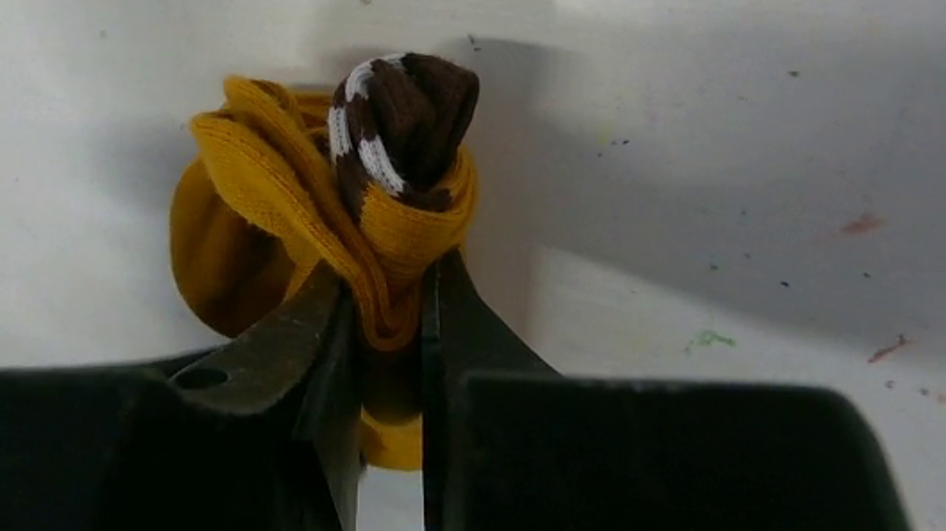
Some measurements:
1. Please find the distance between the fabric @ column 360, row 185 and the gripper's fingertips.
approx. 3.1 centimeters
